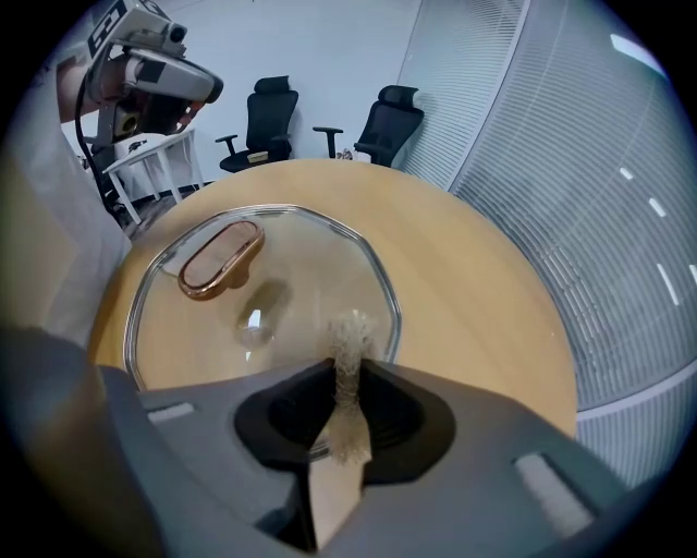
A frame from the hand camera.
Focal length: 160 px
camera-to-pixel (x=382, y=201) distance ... 13.1 inches
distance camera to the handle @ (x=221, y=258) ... 3.8 inches
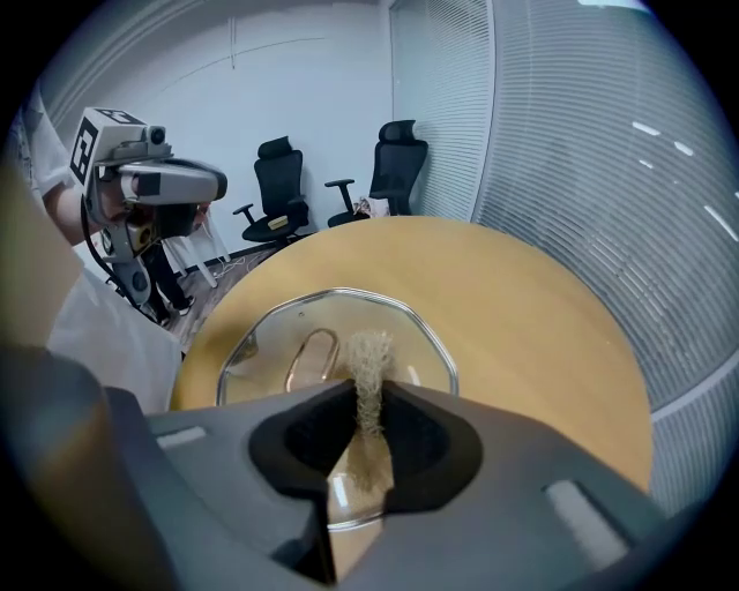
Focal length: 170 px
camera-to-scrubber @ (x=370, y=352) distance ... 4.3 inches
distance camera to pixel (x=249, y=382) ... 7.5 inches
